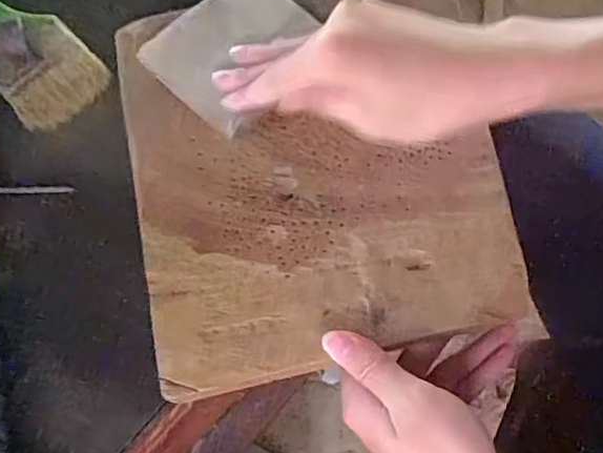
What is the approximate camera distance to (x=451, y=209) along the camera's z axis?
0.354m

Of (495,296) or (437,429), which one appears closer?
(437,429)

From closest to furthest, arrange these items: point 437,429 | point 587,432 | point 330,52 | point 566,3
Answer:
point 437,429 → point 330,52 → point 587,432 → point 566,3

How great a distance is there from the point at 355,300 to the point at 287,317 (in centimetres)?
4.1

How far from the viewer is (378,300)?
1.115 ft

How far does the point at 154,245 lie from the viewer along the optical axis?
0.372 m

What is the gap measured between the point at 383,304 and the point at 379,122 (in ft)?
0.342

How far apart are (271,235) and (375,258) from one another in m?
0.064

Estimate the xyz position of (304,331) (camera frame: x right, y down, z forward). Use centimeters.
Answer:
(0.2, 6.1, 33.9)

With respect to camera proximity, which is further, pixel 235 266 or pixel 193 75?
pixel 193 75

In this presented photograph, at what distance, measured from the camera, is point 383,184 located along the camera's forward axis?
36.6 centimetres

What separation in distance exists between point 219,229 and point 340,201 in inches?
2.96

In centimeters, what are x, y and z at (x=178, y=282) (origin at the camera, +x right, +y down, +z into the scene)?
(-7.1, 3.4, 36.1)

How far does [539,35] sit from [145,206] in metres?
0.249

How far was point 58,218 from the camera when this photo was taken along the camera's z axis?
1.346 feet

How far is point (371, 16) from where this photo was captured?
1.094 feet

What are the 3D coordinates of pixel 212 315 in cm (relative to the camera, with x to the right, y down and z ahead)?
(-5.0, 5.2, 35.0)

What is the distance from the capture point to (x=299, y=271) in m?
0.353

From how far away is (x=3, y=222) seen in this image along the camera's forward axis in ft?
1.314

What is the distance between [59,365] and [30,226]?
0.298 ft

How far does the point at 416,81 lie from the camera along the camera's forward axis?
1.060 feet

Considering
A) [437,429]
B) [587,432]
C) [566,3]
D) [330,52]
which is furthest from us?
[566,3]

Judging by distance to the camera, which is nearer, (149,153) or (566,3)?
(149,153)
